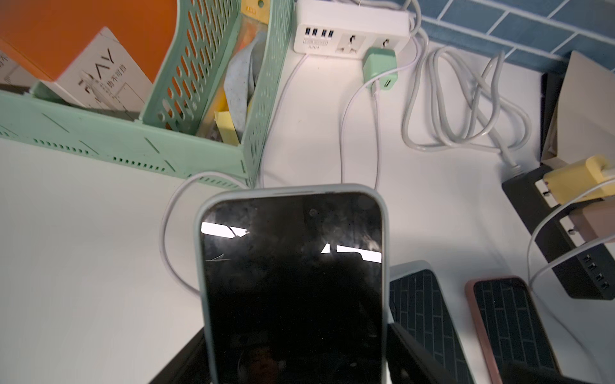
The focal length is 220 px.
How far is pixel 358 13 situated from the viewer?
28.6cm

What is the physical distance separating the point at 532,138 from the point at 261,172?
43.3 centimetres

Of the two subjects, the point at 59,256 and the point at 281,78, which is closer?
the point at 59,256

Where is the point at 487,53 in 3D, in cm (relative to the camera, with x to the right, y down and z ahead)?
(34.2, -26.2, 39.4)

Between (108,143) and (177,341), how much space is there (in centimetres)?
18.8

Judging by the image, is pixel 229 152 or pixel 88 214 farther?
pixel 88 214

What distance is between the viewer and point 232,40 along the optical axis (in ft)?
0.986

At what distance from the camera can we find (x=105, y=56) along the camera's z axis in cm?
17.8

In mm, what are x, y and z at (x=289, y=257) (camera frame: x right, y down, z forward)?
(-4, 19, 84)

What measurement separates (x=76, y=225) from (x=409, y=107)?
433 mm

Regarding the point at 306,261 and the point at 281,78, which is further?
the point at 281,78

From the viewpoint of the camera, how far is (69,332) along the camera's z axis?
19.7 cm

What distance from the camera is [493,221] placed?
0.293 meters

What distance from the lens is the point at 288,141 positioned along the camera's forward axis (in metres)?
0.282

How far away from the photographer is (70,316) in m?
0.200

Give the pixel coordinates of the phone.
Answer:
[293,282]

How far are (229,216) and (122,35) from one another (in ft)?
0.711

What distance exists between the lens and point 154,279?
0.218m
